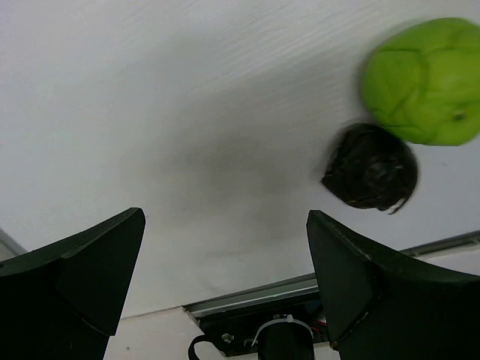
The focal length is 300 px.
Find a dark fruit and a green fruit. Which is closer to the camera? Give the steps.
Dark fruit: at (369, 167), depth ≈ 18.9 cm
Green fruit: at (424, 82), depth ≈ 15.1 cm
Depths: 15.1 < 18.9
Closer to the camera: green fruit
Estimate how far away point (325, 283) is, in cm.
11.9
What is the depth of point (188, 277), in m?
0.32
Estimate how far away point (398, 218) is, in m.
0.26
